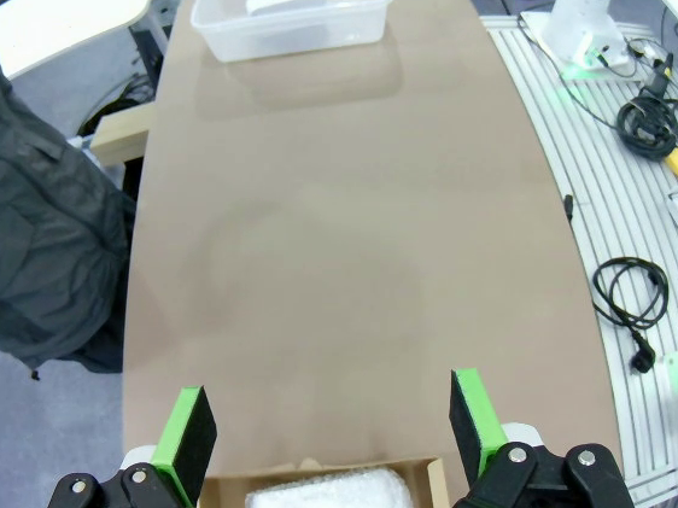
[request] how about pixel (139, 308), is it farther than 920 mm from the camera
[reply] no
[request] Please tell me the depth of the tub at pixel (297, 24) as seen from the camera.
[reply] 625 mm
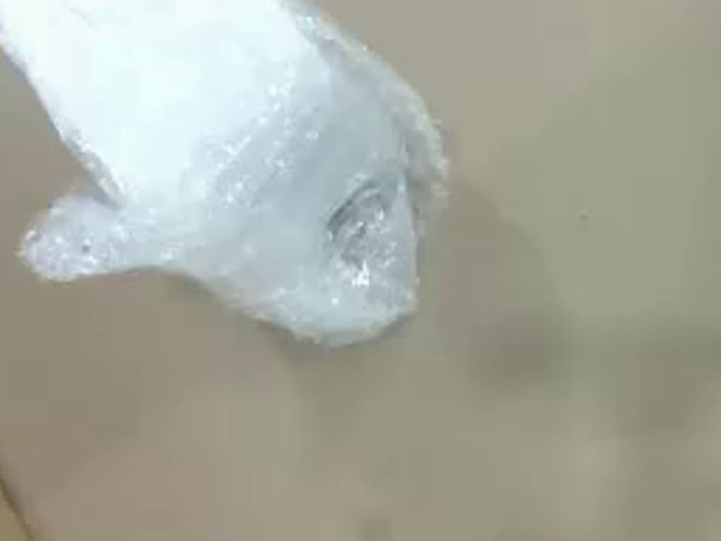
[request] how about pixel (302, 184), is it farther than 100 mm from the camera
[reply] yes
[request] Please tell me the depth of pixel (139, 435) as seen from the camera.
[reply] 275 mm
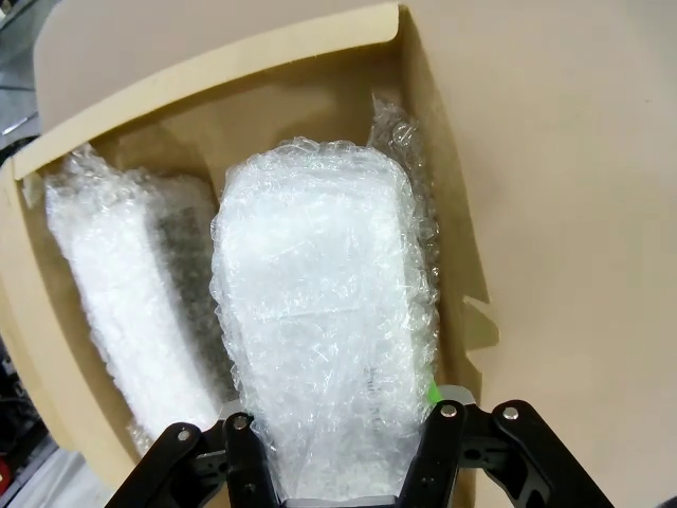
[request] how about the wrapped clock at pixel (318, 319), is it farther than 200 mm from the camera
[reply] no
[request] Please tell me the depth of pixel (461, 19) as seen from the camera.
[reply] 171 mm
